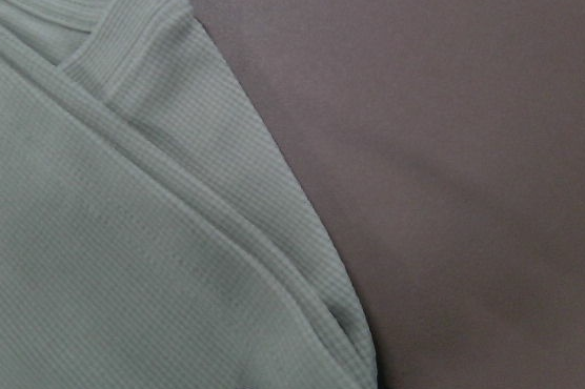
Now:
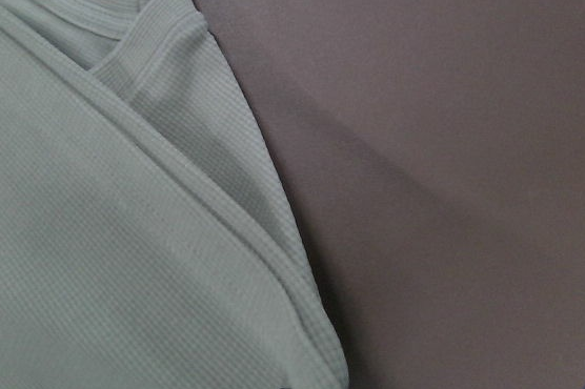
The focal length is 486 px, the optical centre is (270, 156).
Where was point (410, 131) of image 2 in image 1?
[510, 137]
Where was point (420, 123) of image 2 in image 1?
[521, 127]
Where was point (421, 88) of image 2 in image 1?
[520, 85]
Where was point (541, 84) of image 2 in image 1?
out of view
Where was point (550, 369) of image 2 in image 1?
out of view
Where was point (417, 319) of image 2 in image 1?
[532, 370]
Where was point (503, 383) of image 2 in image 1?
out of view
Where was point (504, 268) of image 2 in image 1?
out of view
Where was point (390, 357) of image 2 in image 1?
out of view
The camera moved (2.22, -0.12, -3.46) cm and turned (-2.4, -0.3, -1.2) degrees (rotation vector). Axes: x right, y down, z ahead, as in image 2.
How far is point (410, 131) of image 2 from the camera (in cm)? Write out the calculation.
Match in image 1: (510, 137)
Lens distortion: small
With the camera's turn undone = (510, 137) rotated by (2.4, 0.3, 1.2) degrees = (514, 122)
Shift in x = 514 - 410 = 104 px
Pixels from centre = 514 - 270 = 244 px
Depth = (focal length * move right - pixels from centre * move ahead) / shift = (486 * 2.22 - 244 * (-3.46)) / 104 = (1078.92 - (-844.24)) / 104 = 1923.16 / 104 = 18.5 cm
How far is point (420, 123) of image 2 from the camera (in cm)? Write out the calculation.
Match in image 1: (521, 127)
Lens distortion: small
With the camera's turn undone = (521, 127) rotated by (2.4, 0.3, 1.2) degrees = (526, 112)
Shift in x = 526 - 420 = 106 px
Pixels from centre = 526 - 270 = 256 px
Depth = (focal length * move right - pixels from centre * move ahead) / shift = (486 * 2.22 - 256 * (-3.46)) / 106 = (1078.92 - (-885.76)) / 106 = 1964.68 / 106 = 18.5 cm
